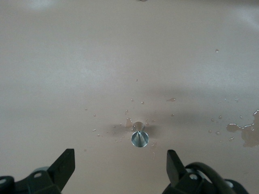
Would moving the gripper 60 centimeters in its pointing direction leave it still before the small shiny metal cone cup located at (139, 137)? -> no
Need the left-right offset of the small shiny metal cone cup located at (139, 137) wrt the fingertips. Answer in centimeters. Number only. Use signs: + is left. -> -3.5
